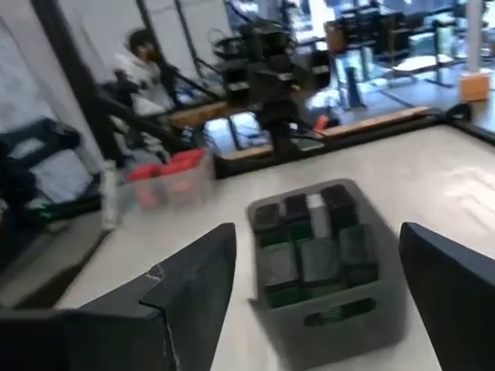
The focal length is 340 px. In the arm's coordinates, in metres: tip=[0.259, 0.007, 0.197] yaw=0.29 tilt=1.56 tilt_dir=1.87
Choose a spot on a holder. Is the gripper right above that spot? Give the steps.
Holder: at (298, 334)
Going straight down, the gripper lands: below the image
Offset right in the image ≈ -0.041 m
Offset up in the image ≈ 0.108 m
Image right, in the arm's axes = (cos(yaw), sin(yaw)) = (cos(0.29), sin(0.29)) = (0.958, 0.286)
Image up, in the arm's axes = (-sin(yaw), cos(yaw)) = (-0.286, 0.958)
Move = offset right × image right + offset up × image up = -0.041 × (0.958, 0.286) + 0.108 × (-0.286, 0.958) = (-0.070, 0.092) m
New position = tip + move = (0.259, 0.007) + (-0.070, 0.092) = (0.189, 0.099) m
Length of the move = √((-0.070)² + 0.092²) = 0.116 m
Lined up (within 0.02 m)? 0.116 ≥ 0.02, so no
